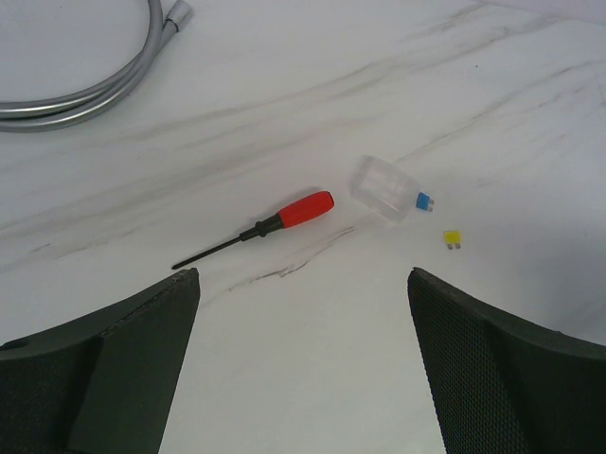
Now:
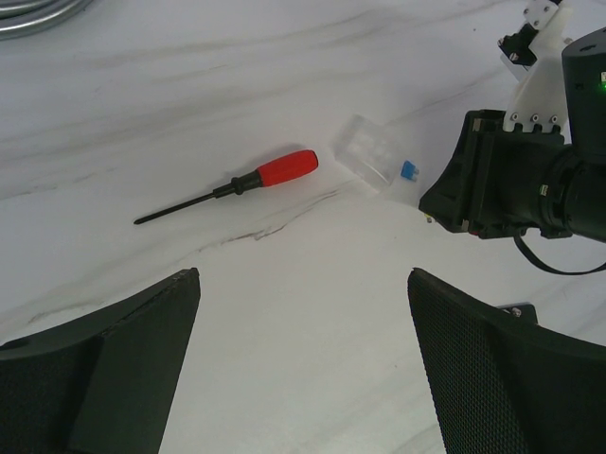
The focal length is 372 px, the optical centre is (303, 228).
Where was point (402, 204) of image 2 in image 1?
[420, 234]
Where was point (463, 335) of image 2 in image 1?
on the gripper
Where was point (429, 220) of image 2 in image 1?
[450, 247]
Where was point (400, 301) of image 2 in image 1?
hidden
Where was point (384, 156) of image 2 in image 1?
[398, 190]
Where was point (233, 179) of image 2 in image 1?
[257, 223]
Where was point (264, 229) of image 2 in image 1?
[288, 266]
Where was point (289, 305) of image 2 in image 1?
[315, 337]
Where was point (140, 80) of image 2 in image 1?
[174, 146]
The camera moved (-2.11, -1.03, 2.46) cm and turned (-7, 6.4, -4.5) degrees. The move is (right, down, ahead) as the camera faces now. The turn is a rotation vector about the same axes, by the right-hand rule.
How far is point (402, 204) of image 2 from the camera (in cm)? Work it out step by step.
In image 1: (420, 234)
Lens distortion: small
Corrected for the turn = (420, 234) rotated by (7, -6.4, 4.5) degrees = (377, 196)
Parallax in x = 377 - 402 = -25 px
Pixels from centre = 377 - 303 = 74 px
Depth = (focal length · move right - pixels from centre · move ahead) / parallax = (372 · (-2.11) - 74 · 2.46) / (-25) = (-784.92 - 182.04) / (-25) = -966.96 / (-25) = 38.7 cm
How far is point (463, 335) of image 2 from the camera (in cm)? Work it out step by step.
In image 1: it moves with the camera, so can't triangulate
Depth ≈ 8.8 cm
